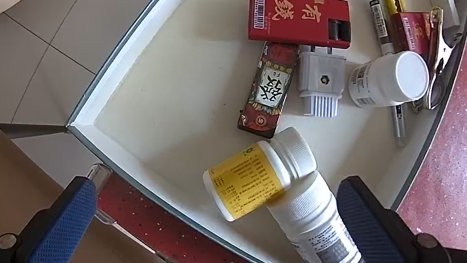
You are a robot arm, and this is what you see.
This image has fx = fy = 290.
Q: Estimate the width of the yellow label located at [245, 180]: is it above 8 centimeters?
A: No
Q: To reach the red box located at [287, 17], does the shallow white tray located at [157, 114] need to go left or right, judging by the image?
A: Right
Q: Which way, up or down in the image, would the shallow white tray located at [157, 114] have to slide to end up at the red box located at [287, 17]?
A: Up
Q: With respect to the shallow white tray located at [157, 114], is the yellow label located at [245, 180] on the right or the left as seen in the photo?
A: Right
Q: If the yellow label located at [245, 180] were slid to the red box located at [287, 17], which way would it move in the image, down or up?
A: Up
